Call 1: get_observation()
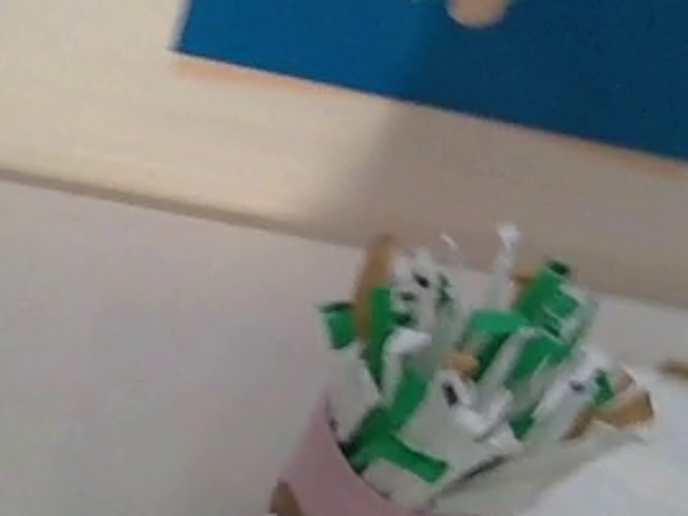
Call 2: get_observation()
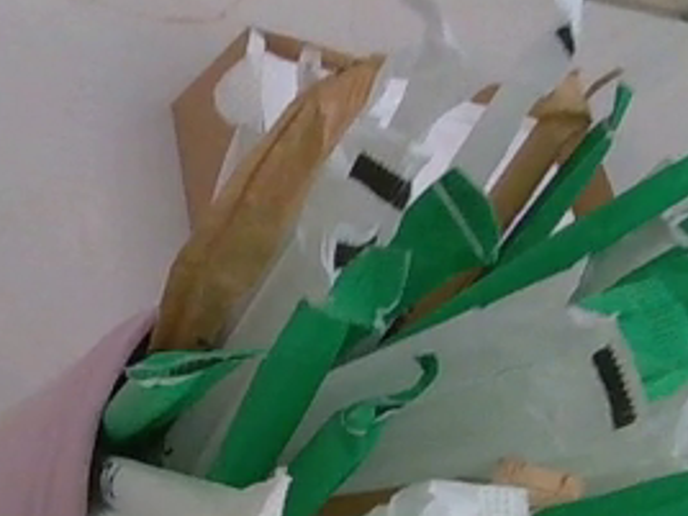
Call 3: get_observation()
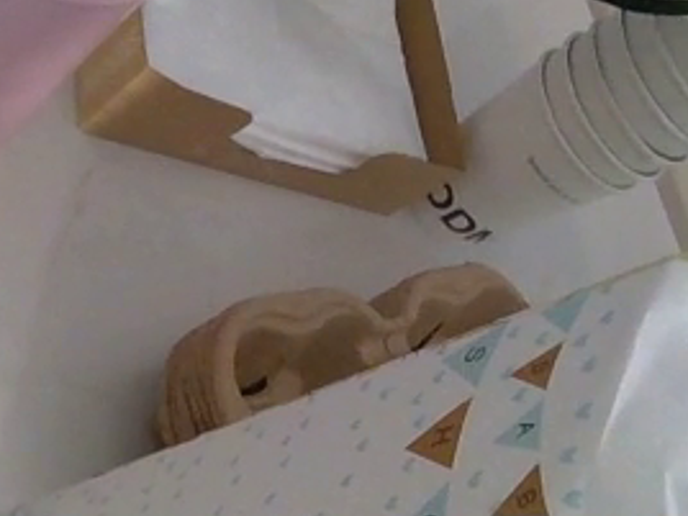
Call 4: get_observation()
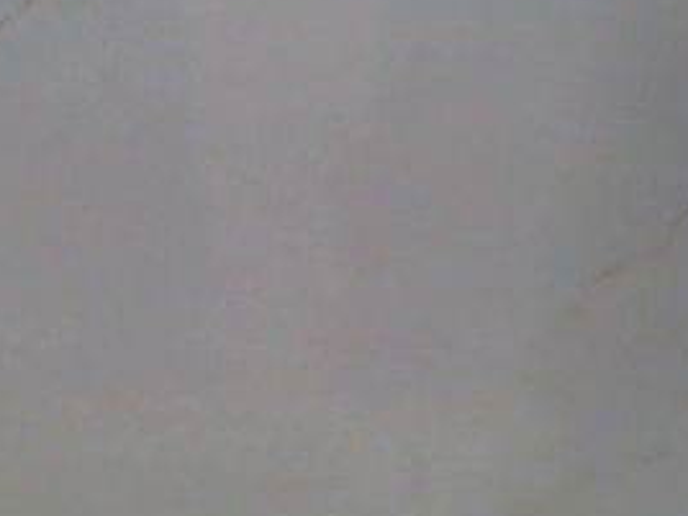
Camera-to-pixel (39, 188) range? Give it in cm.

That's 26 cm.

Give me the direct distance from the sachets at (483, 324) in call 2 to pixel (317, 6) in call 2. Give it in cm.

About 40 cm.

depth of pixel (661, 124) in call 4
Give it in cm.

It's 29 cm away.

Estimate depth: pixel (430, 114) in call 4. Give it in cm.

29 cm or so.

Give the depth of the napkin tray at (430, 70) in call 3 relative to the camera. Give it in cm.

59 cm.

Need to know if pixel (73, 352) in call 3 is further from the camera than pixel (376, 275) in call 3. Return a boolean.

false

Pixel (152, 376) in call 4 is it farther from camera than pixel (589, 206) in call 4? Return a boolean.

false

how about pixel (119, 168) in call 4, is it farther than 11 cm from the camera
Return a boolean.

true

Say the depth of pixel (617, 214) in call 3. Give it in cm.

Maybe 78 cm.

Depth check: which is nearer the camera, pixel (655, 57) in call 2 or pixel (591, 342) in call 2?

Pixel (591, 342) in call 2 is closer to the camera.

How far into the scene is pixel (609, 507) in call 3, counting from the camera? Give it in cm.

The depth is 17 cm.

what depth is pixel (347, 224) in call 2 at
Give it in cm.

Estimated at 14 cm.

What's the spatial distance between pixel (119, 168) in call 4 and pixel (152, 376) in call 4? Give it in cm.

Estimated: 7 cm.

